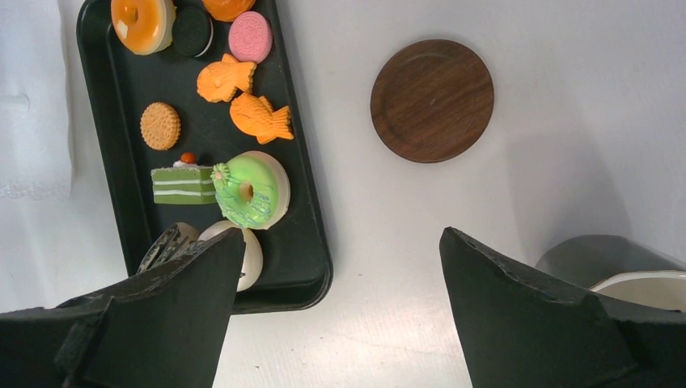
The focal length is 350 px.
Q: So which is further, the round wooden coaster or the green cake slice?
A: green cake slice
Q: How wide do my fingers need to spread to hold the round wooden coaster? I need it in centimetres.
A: 8.8
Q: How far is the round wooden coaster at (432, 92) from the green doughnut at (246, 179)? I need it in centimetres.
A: 16.3
